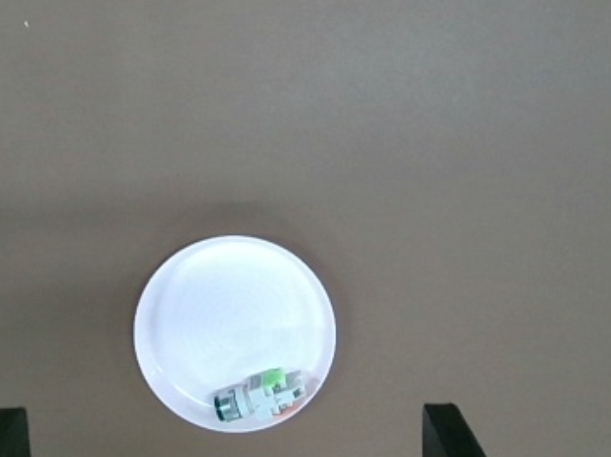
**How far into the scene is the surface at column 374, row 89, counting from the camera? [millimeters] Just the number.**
604

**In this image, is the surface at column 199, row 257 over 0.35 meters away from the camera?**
Yes.

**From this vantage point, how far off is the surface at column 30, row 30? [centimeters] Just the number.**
58.1

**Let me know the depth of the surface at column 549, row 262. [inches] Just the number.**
25.1

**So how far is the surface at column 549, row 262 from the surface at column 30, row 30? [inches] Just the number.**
20.6

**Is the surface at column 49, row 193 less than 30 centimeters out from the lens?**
No.

